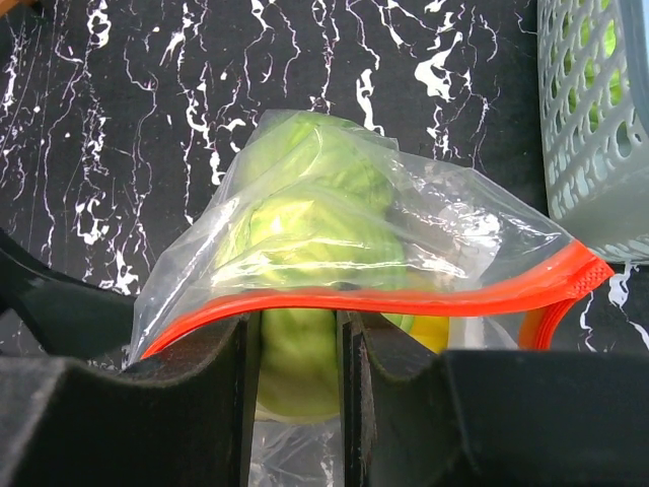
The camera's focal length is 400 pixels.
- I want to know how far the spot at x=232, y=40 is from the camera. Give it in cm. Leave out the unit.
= 34.3
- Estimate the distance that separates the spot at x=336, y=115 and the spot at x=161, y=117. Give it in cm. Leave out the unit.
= 15.3
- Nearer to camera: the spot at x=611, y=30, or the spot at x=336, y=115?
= spot at x=611, y=30
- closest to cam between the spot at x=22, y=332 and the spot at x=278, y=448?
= spot at x=278, y=448
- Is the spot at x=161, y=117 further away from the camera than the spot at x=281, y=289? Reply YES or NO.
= YES
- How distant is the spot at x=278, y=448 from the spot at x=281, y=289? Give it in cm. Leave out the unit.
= 19.0
